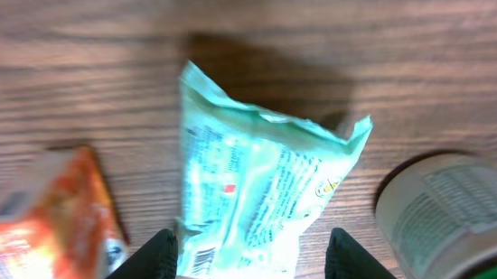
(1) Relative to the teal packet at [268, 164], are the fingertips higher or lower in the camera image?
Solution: lower
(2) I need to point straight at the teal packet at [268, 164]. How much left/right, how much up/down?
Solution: right by 0.9cm and up by 1.3cm
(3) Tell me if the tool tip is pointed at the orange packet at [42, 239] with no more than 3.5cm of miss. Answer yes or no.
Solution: no
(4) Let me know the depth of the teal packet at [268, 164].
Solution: 11.5cm
